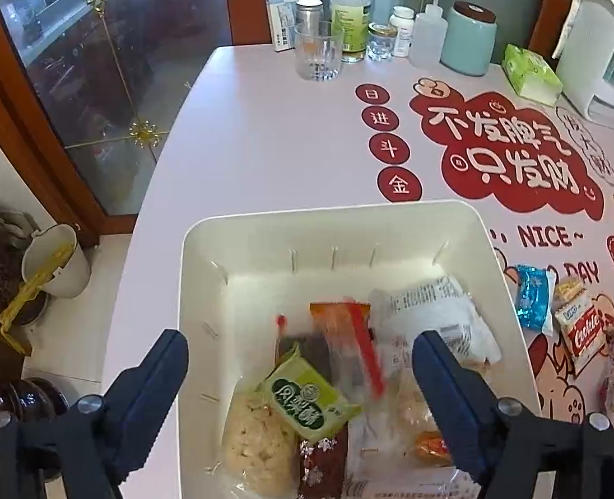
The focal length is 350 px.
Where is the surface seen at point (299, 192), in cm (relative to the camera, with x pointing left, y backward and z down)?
(0.8, -37.9, -6.3)

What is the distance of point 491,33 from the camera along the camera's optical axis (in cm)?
47.2

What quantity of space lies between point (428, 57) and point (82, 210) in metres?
1.169

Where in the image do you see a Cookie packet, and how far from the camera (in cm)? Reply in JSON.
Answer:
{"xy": [578, 330], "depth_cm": 26.2}

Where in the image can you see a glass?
(317, 51)

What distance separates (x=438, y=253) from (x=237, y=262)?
189 millimetres

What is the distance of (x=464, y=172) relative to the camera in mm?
405

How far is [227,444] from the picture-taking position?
217 mm

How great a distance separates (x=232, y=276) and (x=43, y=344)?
3.686 feet

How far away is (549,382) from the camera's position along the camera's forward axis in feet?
0.857

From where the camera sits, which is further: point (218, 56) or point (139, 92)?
point (139, 92)

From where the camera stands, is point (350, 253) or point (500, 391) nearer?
point (500, 391)

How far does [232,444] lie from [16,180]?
1.128 meters

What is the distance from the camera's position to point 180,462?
162 mm

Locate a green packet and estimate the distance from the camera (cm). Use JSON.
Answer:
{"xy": [307, 400], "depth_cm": 20.8}

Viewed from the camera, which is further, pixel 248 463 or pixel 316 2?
pixel 316 2

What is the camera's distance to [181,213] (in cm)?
36.4

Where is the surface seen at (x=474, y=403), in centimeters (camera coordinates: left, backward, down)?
(-4.3, -7.4, 3.9)

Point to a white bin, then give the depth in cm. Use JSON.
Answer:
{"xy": [337, 224], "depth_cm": 27.4}

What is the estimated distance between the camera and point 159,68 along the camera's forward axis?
0.668 meters

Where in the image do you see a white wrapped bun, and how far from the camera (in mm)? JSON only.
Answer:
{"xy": [438, 313], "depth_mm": 238}

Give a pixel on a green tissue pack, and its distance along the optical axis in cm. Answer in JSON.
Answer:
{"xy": [530, 72], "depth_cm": 48.7}

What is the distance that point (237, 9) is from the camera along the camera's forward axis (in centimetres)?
52.3
